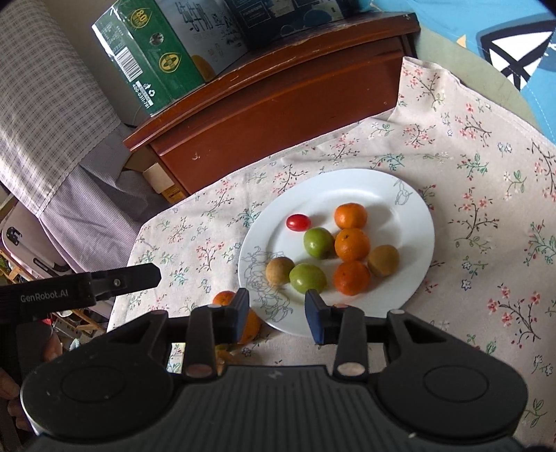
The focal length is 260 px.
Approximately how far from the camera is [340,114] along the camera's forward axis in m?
0.358

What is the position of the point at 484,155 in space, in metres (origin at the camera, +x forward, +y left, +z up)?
(0.213, -0.239, 0.089)

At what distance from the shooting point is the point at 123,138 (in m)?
0.591

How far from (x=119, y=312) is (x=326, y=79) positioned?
0.472 m

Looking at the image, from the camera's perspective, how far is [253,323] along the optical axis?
0.725ft

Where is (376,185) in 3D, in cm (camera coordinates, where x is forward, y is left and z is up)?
(27.2, -11.5, 5.4)

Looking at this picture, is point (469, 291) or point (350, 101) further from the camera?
point (350, 101)

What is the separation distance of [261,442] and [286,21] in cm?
61.9

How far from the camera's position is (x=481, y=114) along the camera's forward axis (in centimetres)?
18.2

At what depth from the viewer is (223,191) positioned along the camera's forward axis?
422 mm

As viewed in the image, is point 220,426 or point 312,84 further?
point 312,84

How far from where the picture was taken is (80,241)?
55.2 cm

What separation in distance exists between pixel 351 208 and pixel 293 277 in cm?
8.6

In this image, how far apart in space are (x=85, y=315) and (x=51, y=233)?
0.401m

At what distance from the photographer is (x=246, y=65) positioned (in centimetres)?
28.7

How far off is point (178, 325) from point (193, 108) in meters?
0.334

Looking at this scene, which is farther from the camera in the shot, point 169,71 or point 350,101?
point 350,101

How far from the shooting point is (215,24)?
36.3 cm

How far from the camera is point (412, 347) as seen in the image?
0.061 m

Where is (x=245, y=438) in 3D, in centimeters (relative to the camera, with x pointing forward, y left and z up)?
(3.7, 0.5, -3.8)

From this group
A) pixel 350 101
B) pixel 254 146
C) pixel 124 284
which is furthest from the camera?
pixel 254 146

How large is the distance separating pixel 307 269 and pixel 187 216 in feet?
0.926

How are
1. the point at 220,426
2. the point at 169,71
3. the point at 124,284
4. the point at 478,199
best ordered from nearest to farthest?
the point at 220,426 → the point at 124,284 → the point at 478,199 → the point at 169,71
